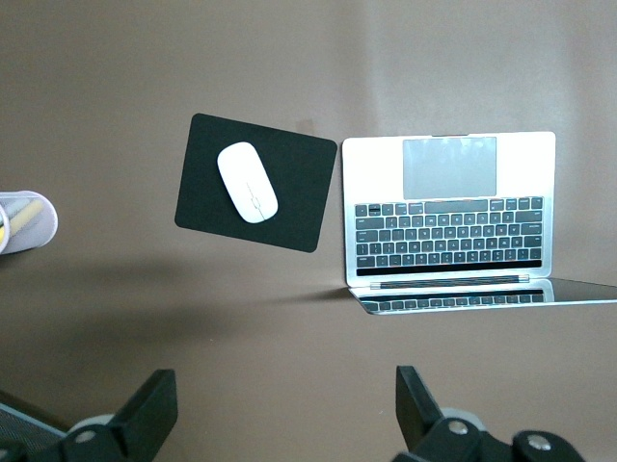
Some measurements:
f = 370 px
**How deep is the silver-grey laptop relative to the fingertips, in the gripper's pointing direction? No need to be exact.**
roughly 374 millimeters

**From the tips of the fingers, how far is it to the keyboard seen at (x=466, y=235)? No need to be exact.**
roughly 443 millimeters

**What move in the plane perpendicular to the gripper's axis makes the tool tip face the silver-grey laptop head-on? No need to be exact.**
right by 205 millimeters, up by 60 millimeters

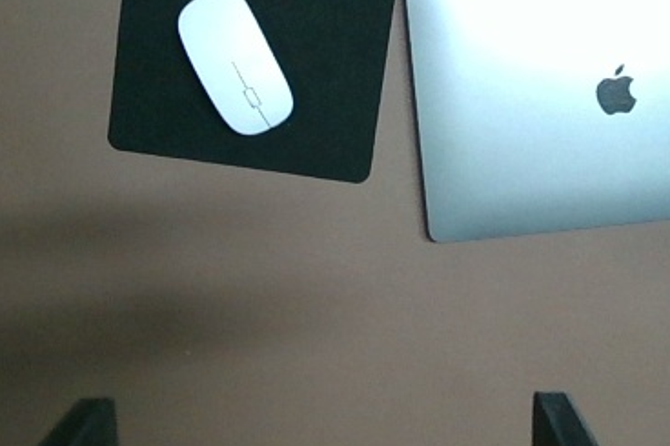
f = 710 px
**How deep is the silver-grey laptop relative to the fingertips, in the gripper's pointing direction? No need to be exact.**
roughly 384 millimeters

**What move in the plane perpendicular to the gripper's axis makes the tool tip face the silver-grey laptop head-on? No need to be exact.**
right by 199 millimeters, up by 73 millimeters

